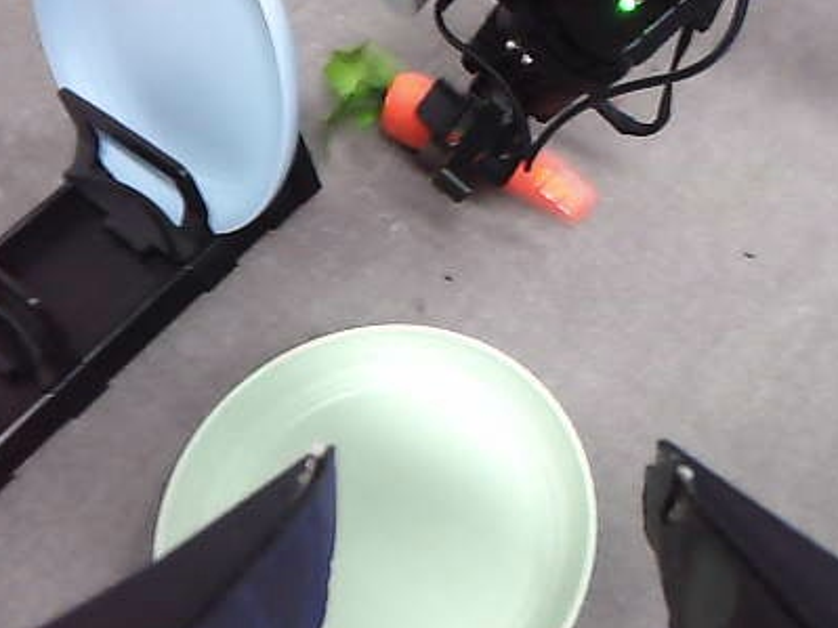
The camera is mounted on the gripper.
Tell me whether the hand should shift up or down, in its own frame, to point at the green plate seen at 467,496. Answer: down
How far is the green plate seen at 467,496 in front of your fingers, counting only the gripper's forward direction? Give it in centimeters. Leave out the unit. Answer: 27.5
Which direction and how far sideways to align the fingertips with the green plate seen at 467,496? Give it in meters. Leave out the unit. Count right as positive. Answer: -0.013
